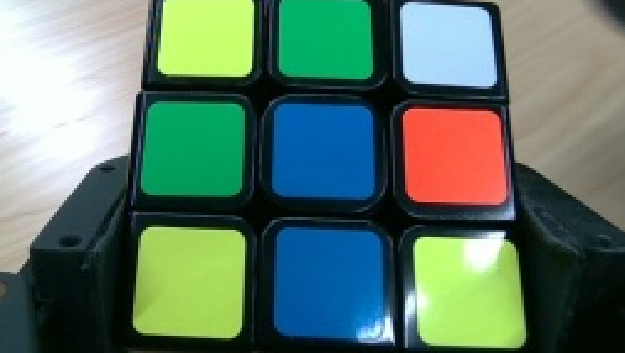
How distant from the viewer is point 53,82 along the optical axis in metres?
0.290

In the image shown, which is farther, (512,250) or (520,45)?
(520,45)

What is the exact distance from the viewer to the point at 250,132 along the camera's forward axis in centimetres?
7.8

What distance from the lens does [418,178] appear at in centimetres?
8.1

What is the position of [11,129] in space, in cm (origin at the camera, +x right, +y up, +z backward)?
(-15.5, 2.4, -26.0)

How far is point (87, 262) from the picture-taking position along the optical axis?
6.6cm

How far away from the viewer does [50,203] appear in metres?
0.226

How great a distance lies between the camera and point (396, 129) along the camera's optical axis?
3.26 inches

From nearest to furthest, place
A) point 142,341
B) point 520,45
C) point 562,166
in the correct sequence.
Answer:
point 142,341 < point 562,166 < point 520,45

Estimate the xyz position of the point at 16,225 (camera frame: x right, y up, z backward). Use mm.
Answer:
(-127, -21, -216)

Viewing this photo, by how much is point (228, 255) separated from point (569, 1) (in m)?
0.375

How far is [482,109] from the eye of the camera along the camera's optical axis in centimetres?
8.8

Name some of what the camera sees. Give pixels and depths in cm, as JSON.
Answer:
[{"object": "cube", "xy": [327, 169], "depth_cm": 7.9}]

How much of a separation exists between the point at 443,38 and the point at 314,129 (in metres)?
0.028

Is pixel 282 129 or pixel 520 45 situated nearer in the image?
pixel 282 129

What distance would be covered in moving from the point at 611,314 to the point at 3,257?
21.1 centimetres

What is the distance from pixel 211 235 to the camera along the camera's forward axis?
0.075 meters

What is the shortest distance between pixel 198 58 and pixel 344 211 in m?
0.031
